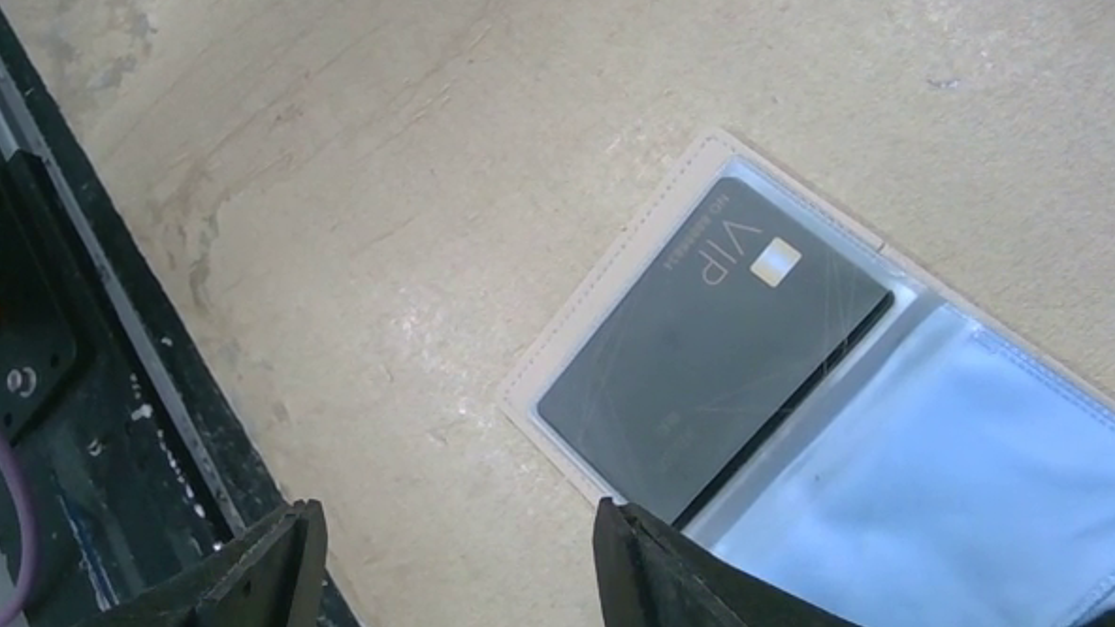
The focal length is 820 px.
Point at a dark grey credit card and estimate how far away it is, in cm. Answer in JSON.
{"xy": [741, 315], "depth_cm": 21.5}
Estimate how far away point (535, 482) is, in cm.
25.1
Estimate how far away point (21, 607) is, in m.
0.353
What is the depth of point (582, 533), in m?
0.242
